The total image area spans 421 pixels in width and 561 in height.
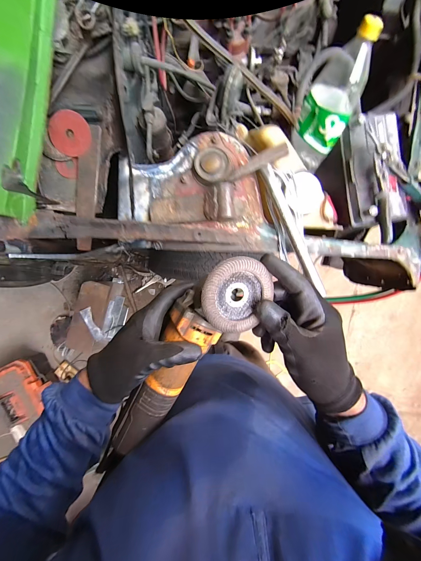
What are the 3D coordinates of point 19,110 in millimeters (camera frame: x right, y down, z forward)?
(-286, -255, 356)

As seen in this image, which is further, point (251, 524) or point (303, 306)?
point (303, 306)

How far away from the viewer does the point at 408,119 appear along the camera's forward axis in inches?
23.39

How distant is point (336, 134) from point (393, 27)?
39.8cm

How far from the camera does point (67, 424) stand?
0.268m

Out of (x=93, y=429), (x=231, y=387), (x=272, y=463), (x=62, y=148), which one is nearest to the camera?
(x=272, y=463)

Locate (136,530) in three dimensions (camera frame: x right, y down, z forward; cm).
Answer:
(-5.6, 18.9, 18.0)

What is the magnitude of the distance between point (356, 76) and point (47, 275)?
93.2cm

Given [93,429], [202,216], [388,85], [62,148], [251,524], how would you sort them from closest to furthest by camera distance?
1. [251,524]
2. [93,429]
3. [202,216]
4. [62,148]
5. [388,85]

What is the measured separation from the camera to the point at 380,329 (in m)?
1.521

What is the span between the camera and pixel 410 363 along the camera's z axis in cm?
157.3

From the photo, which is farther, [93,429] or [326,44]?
[326,44]

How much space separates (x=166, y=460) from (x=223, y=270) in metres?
0.205

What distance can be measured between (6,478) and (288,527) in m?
0.291

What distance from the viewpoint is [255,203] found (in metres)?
0.457

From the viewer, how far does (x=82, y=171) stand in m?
0.496

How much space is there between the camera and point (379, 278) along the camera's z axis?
2.121 ft

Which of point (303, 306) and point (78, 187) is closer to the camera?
point (303, 306)

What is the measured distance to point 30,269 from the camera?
70.8 centimetres

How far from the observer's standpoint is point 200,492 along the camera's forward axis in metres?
0.206

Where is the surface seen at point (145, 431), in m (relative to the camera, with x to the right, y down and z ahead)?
(-0.082, 0.192, 0.302)

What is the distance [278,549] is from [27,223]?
51.5 cm

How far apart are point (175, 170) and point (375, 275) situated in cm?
59.4
